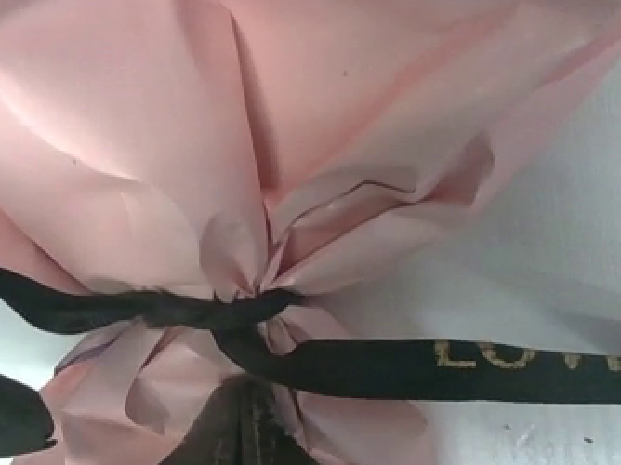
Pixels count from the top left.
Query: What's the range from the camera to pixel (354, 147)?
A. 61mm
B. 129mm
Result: B.
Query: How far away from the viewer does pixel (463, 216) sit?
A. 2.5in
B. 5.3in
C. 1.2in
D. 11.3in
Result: B.
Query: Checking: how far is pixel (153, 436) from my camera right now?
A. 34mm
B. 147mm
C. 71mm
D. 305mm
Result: B.
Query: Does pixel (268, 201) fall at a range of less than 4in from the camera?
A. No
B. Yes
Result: A.
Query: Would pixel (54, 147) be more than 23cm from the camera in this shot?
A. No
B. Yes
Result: A.
